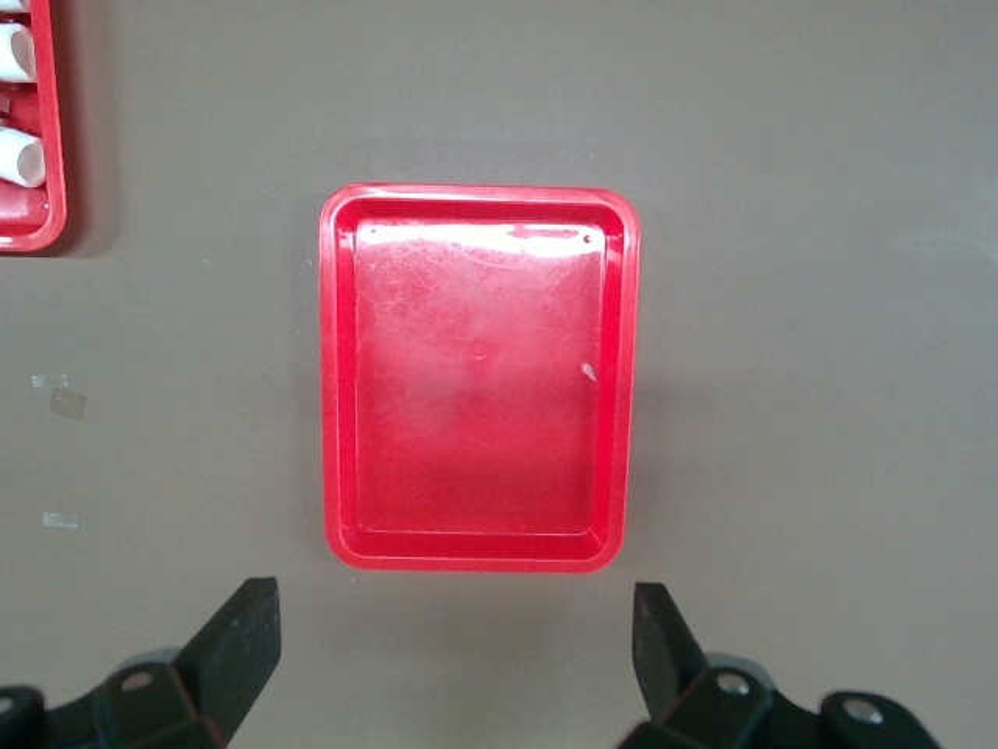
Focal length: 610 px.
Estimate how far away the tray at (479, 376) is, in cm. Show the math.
Actual span ≈ 33.2 cm
Edge pixels: (475, 569), (481, 186)
Span in pixels = √((481 - 475)² + (569 - 186)²) = 383 px
Distance from the camera = focal length × actual span / span in pixels = 610 × 33.2 / 383 = 52.9 cm
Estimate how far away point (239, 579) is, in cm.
57.2
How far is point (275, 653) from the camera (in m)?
0.148
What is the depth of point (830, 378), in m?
0.548
